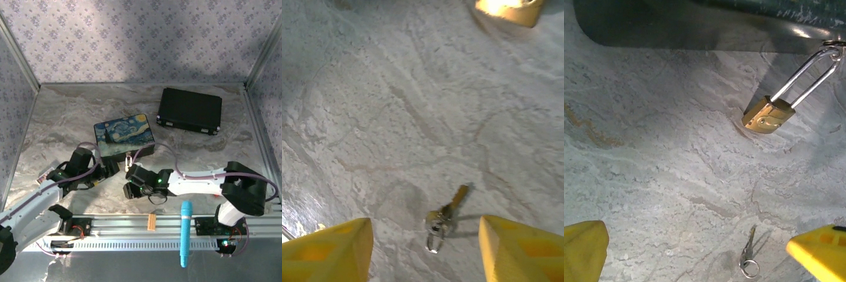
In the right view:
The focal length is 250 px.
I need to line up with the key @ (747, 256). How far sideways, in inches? right: 0.6
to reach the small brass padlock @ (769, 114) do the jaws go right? Yep.
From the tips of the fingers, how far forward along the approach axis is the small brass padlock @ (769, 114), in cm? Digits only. 8.8
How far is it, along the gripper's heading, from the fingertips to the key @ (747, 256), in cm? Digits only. 7.7
